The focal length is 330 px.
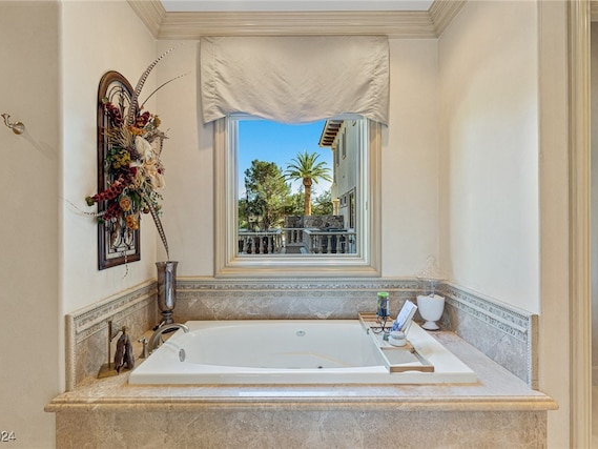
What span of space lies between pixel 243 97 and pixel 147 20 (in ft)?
2.42

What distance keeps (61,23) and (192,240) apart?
1.35 meters

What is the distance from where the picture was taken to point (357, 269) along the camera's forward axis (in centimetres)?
235

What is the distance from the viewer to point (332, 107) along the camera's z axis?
2.27 meters

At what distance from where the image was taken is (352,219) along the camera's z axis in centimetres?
254

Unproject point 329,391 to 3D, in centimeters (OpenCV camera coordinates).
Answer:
(12, 69, 137)

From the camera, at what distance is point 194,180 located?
2296mm

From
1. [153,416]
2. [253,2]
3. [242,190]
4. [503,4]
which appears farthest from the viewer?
[242,190]

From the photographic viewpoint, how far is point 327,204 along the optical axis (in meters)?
2.57

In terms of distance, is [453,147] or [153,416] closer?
[153,416]

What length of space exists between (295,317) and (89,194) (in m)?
1.46

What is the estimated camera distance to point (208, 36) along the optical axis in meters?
2.25

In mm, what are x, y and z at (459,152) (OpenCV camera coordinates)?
(975, -434, 2045)

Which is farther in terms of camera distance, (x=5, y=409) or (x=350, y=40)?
(x=350, y=40)

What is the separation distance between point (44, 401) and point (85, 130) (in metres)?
1.16

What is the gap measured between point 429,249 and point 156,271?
190cm

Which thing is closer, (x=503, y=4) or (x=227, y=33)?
(x=503, y=4)

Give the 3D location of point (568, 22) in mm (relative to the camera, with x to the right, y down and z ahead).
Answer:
(1126, -846, 1420)

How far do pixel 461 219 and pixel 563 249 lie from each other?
0.64 meters

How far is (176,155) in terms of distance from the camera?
2289 mm

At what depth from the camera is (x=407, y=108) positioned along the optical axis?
90.9 inches

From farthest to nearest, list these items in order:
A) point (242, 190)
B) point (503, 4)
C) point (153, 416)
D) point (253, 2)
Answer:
point (242, 190) > point (253, 2) > point (503, 4) > point (153, 416)

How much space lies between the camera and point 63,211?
1358mm
